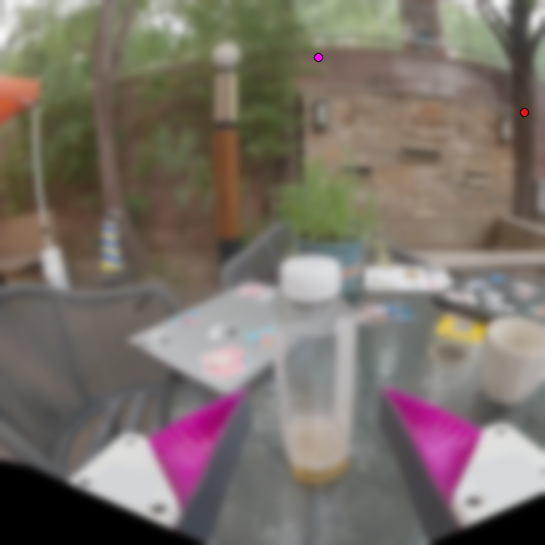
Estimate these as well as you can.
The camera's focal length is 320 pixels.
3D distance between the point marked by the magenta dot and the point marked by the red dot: 2.48 meters.
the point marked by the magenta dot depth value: 2.88 meters.
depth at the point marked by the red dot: 2.47 meters.
